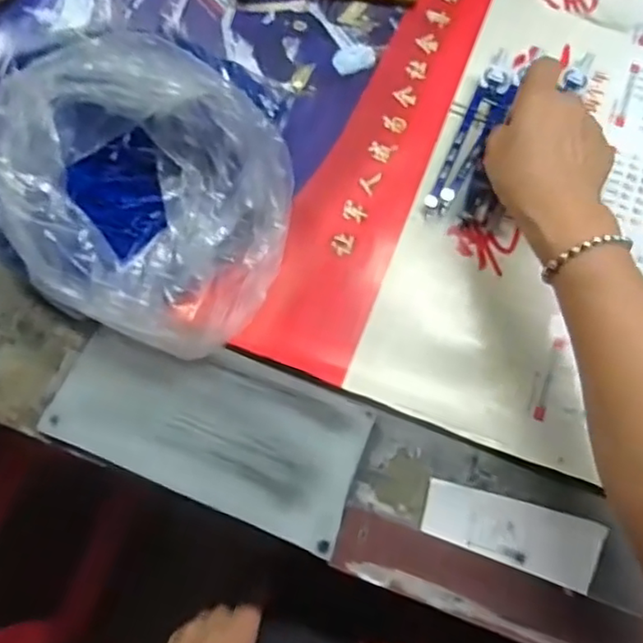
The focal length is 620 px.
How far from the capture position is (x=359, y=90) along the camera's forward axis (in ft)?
1.588

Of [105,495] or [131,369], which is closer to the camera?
[131,369]

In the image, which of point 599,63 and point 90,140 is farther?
point 599,63

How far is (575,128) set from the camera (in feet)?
1.223

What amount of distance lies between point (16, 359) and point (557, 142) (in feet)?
1.259

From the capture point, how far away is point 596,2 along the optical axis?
494 mm

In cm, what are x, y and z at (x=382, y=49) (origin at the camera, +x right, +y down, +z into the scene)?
(5.1, -22.6, 49.3)

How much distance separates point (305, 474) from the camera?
16.03 inches

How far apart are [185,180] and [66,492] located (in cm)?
57.2

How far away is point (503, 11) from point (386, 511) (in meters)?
0.409

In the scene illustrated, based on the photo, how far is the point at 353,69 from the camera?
48.7 cm

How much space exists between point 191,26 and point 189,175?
0.518ft

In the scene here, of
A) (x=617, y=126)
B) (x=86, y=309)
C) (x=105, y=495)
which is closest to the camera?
(x=86, y=309)

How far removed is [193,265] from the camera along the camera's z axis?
1.374 ft

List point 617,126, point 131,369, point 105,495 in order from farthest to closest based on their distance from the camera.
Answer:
1. point 105,495
2. point 617,126
3. point 131,369

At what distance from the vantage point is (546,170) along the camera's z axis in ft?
1.195

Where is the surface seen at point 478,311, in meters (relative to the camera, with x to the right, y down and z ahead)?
(0.113, -0.009, 0.439)

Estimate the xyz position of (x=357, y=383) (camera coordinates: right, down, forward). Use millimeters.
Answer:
(25, 40, 420)

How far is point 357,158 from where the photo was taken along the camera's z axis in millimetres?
469

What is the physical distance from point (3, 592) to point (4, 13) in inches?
26.28

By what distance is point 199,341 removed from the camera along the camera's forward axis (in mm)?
391

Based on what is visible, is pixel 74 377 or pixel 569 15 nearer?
pixel 74 377

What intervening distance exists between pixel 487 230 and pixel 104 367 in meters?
0.284
